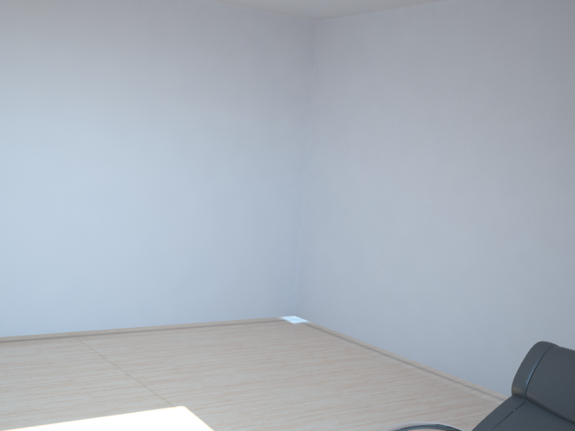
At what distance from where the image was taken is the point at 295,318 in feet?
25.4

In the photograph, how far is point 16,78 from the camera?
595cm

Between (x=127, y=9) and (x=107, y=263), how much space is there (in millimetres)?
2124

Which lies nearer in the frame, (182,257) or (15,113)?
(15,113)

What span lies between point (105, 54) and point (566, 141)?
363 cm

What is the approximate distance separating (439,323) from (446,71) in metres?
1.99

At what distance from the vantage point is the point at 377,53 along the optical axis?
6817 mm

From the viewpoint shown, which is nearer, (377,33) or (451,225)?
(451,225)

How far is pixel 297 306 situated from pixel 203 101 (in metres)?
2.26

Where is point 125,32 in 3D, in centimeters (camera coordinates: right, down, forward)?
(-134, -151, 642)

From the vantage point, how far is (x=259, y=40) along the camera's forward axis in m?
7.17

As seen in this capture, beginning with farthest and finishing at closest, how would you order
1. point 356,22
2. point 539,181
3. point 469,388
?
point 356,22 → point 469,388 → point 539,181

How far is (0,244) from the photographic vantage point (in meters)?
6.01

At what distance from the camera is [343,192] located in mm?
7170

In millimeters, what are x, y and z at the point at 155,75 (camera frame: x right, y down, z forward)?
(-1128, -1190, 6620)

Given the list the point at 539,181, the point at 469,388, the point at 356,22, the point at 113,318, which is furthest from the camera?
the point at 356,22

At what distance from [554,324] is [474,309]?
700mm

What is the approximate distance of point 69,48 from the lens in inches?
243

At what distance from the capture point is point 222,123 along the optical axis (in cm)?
704

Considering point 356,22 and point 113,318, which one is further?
point 356,22

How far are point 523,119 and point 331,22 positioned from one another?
2.46m

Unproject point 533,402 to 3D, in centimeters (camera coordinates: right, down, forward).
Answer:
(103, 78, 320)

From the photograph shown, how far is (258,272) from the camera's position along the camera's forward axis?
7.45 m
